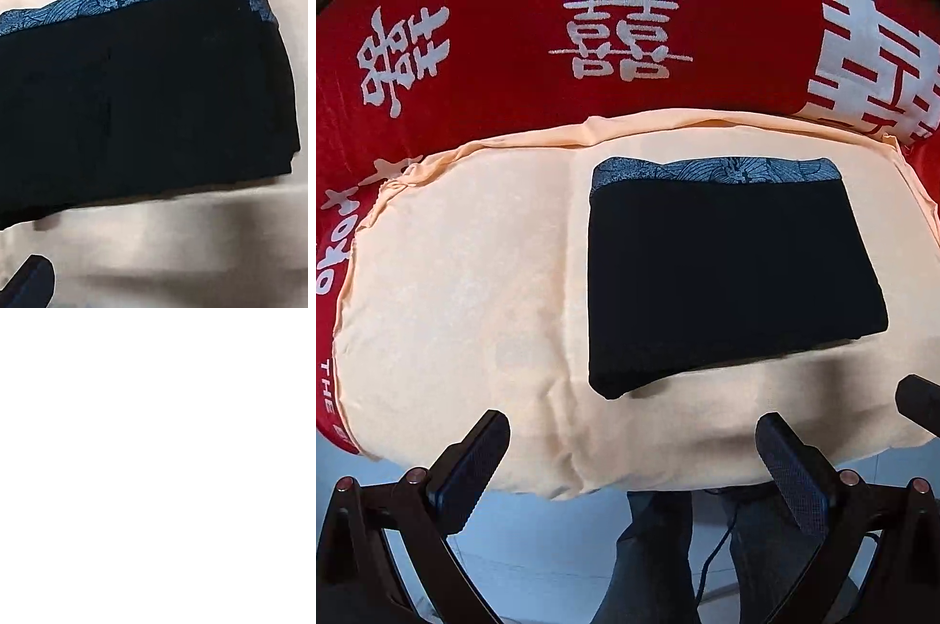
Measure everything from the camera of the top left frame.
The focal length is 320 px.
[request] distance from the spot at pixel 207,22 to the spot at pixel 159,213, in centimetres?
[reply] 17
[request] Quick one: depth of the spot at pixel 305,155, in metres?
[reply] 0.27
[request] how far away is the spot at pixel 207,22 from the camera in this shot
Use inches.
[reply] 9
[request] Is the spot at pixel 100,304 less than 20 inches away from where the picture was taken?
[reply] Yes
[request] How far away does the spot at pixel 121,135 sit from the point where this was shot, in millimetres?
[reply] 236
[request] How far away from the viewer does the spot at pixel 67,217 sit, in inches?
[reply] 13
